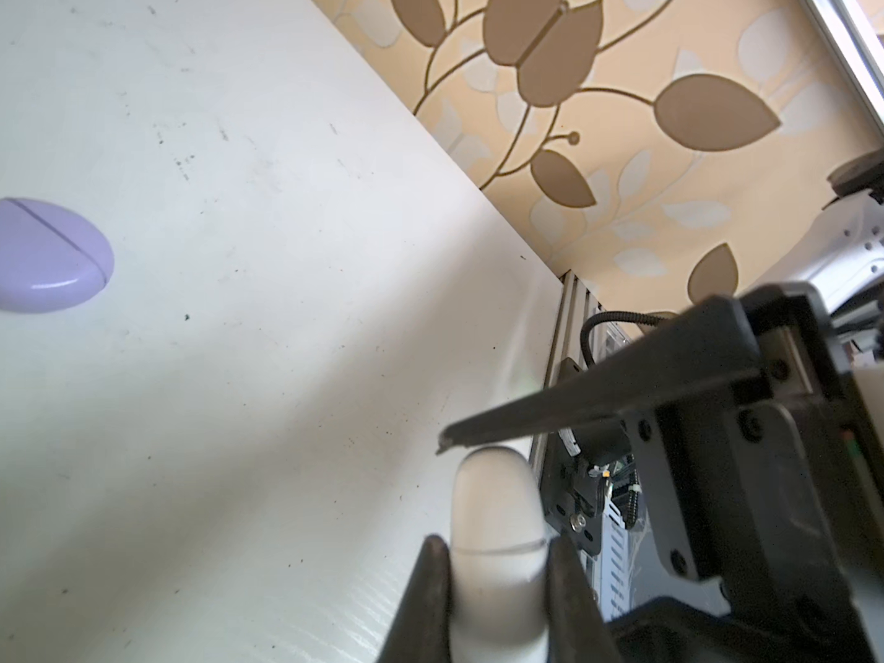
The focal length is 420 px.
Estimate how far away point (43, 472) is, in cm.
15.8
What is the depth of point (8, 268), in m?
0.166
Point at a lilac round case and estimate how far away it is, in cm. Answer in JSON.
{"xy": [25, 254], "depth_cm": 17.1}
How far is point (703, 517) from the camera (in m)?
0.128
